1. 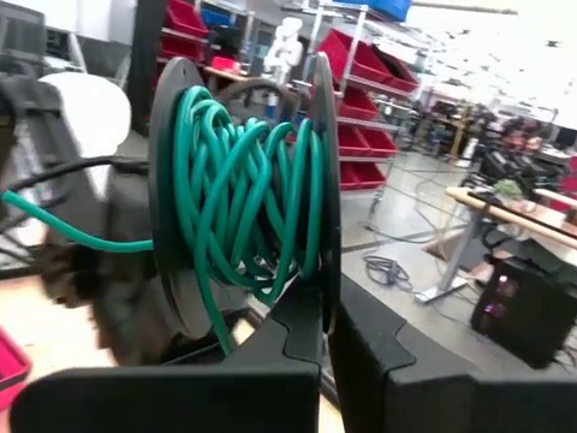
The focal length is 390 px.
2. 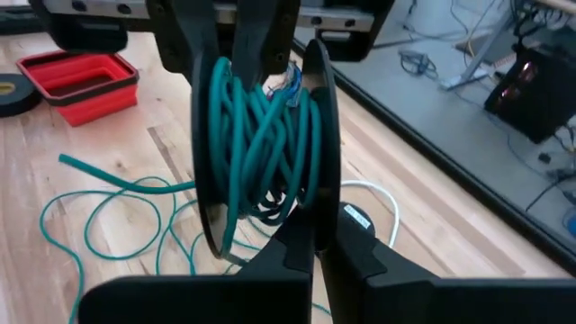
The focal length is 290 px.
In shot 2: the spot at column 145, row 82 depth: 0.48 metres.
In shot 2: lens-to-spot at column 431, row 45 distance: 2.86 metres.
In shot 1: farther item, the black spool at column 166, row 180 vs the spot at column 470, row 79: The spot at column 470, row 79.
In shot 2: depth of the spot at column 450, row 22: 3.37 metres.
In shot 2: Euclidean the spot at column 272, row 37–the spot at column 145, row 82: 0.41 metres.
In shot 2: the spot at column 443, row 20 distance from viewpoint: 3.41 metres.
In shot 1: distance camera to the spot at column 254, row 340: 0.07 metres.
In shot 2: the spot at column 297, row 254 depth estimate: 0.07 metres.
